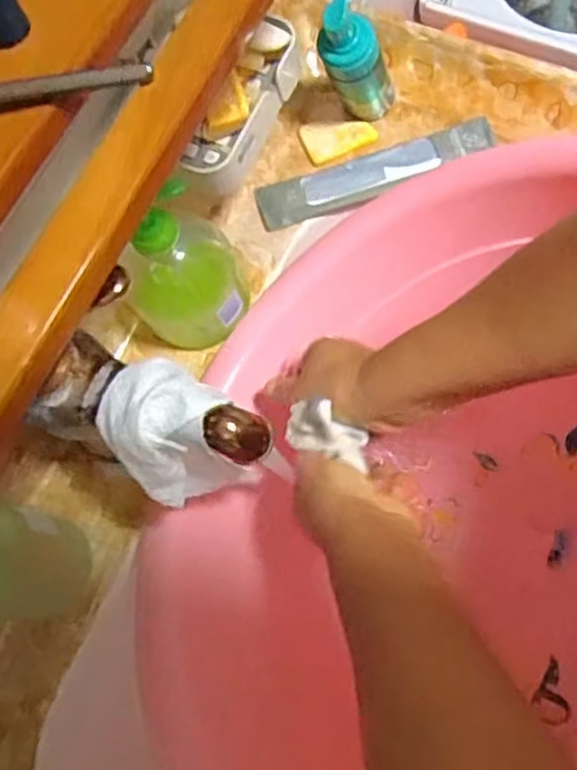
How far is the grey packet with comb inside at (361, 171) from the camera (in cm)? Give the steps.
Opposite edges: (258, 213), (495, 138)
True size ≈ 22.3 cm
Size in pixels = √((495 - 258)² + (213 - 138)²) = 249 px
Focal length ≈ 710 px
Distance = focal length · true size / size in pixels = 710 · 22.3 / 249 = 63.6 cm
